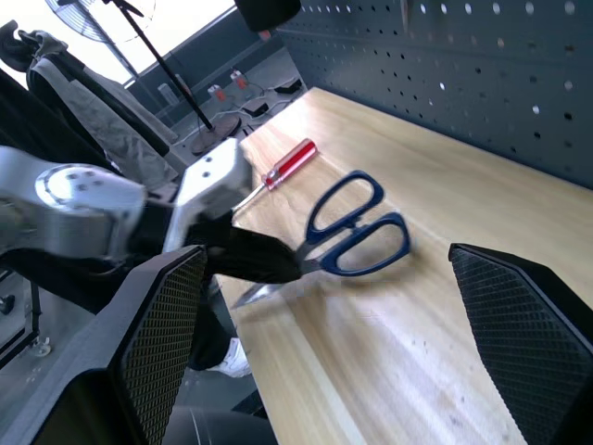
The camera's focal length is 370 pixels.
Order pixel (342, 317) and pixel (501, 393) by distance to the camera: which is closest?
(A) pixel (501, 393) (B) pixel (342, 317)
A
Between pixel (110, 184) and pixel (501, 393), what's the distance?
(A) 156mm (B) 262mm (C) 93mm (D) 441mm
B
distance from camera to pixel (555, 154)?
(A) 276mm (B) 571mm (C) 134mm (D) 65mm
A
